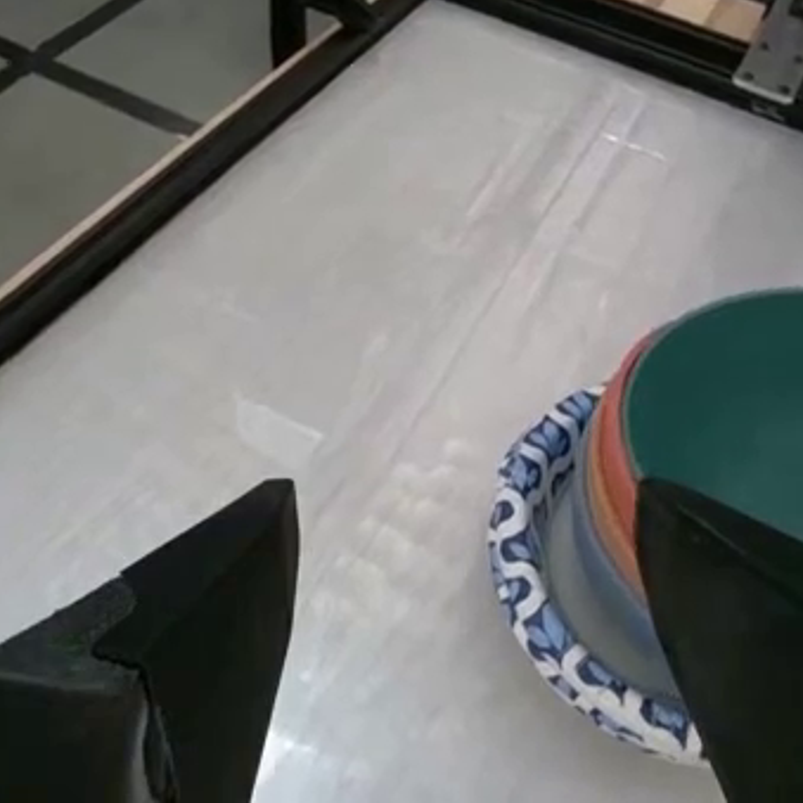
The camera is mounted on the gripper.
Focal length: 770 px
If the resting patterned bowl at (643, 718) were pushed a little toward the right edge of the frame, would it get farther from the centre?

yes

Someone sees this photo directly on a screen. Which half, left or right, should they look at to find the part of the resting patterned bowl at (643, 718)?

right

